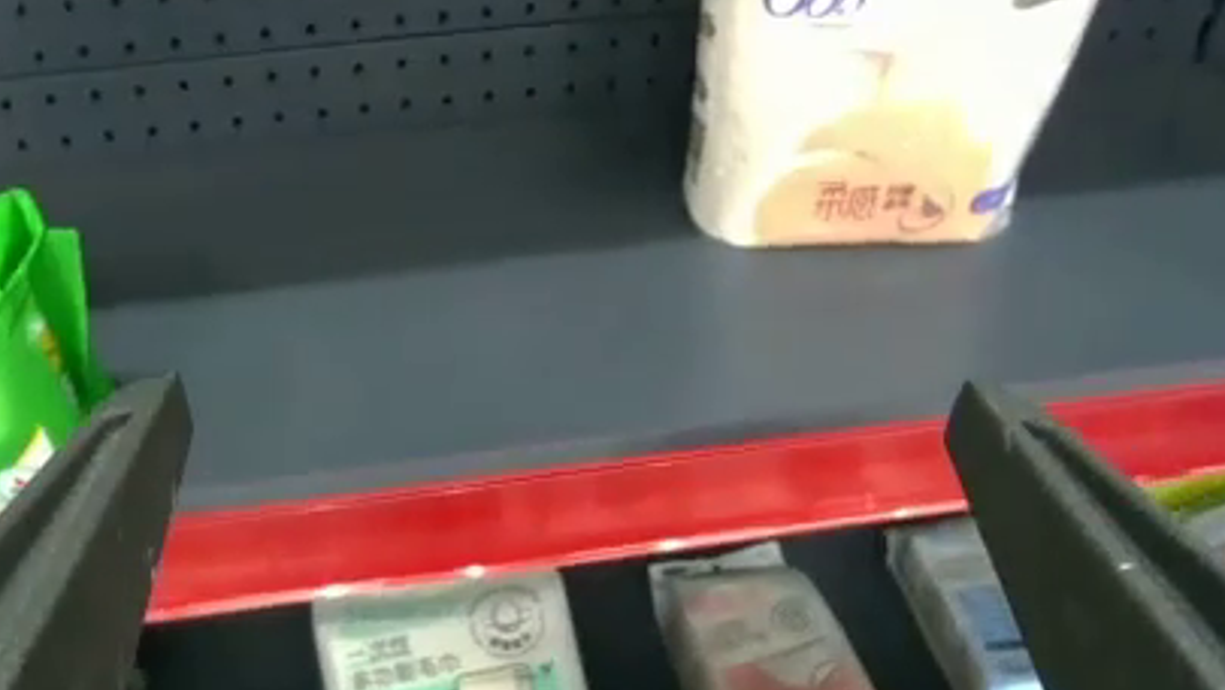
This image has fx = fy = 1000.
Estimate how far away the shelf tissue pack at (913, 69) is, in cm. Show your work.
True span: about 15.1 cm
Edge pixels: (697, 69), (1066, 69)
Span in pixels = 1066 - 697 = 369 px
Distance = focal length * true span / span in pixels = 1000 * 15.1 / 369 = 40.9 cm
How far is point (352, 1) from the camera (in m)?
0.557
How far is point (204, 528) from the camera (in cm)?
37.6
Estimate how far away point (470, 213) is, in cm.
52.2
